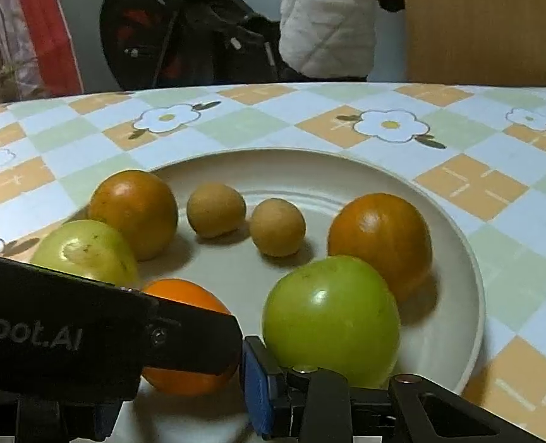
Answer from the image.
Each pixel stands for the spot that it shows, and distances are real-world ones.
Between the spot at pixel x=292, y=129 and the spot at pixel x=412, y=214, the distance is 18.6 centimeters.
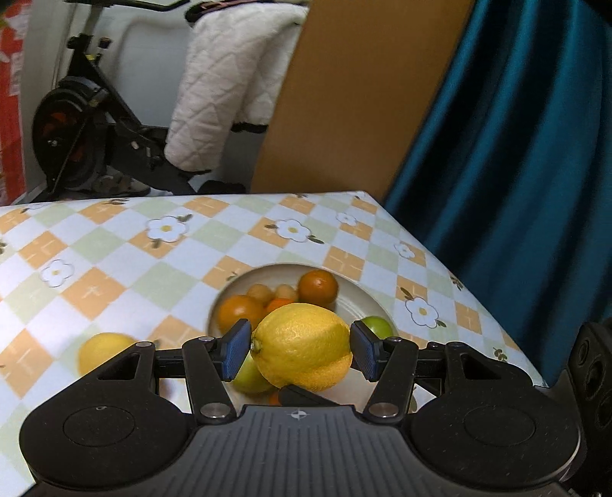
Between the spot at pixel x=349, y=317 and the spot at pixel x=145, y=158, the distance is 91.4 centimeters.
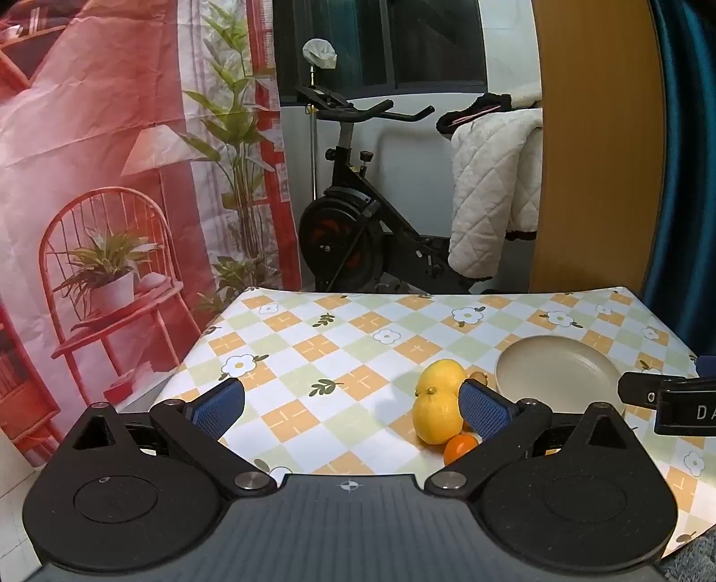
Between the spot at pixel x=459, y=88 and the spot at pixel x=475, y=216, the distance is 75.0 centimeters.
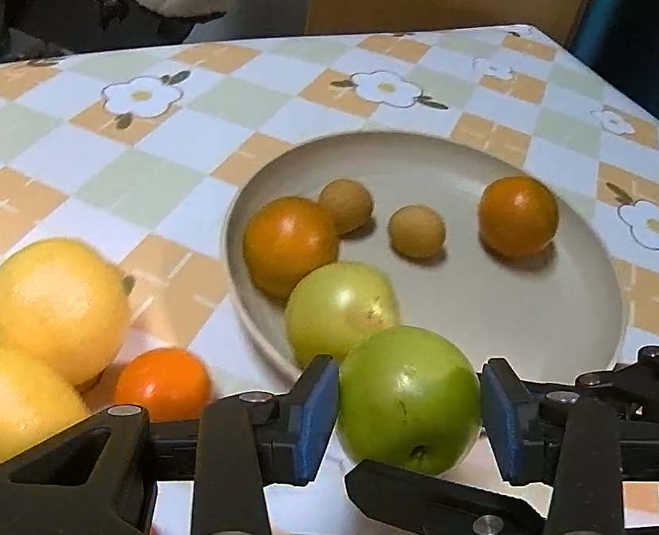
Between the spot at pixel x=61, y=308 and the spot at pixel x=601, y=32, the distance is 64.4 centimeters.
